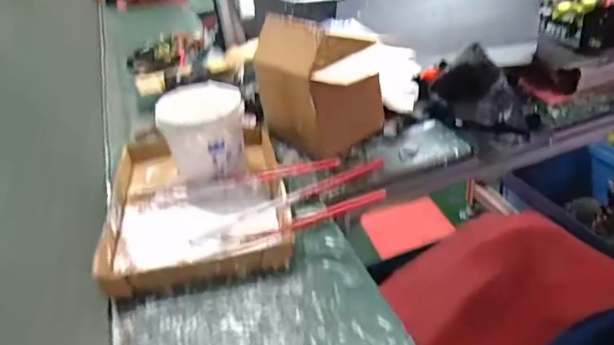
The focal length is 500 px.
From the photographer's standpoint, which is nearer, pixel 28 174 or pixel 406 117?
pixel 406 117

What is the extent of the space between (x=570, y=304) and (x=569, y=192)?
642 mm

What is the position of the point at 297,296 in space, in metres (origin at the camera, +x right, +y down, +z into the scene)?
(-0.011, 0.140, 0.563)

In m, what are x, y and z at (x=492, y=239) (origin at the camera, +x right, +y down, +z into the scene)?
(0.459, 0.165, 1.228)

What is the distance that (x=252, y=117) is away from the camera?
2.776 feet

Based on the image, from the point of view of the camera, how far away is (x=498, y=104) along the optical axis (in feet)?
2.58

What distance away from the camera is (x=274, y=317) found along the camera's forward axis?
53.3cm

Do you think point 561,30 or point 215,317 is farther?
point 561,30

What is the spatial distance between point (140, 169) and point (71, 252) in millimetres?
547

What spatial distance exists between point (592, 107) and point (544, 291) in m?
0.50

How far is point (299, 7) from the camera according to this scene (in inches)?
42.05

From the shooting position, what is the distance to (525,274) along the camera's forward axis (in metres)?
1.17

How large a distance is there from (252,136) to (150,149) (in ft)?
0.54

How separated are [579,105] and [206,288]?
2.210 feet

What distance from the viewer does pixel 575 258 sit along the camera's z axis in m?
1.17

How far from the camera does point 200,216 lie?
685mm

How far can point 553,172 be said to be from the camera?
1.62m

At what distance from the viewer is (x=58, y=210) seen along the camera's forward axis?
1.20m

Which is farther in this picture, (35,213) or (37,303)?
(35,213)

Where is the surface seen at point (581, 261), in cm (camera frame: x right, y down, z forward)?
(64.3, 20.8, 116.0)

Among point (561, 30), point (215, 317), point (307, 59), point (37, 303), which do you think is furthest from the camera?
point (561, 30)

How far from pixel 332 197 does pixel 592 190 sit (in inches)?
52.18

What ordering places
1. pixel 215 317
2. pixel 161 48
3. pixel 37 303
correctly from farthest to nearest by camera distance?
pixel 161 48
pixel 37 303
pixel 215 317
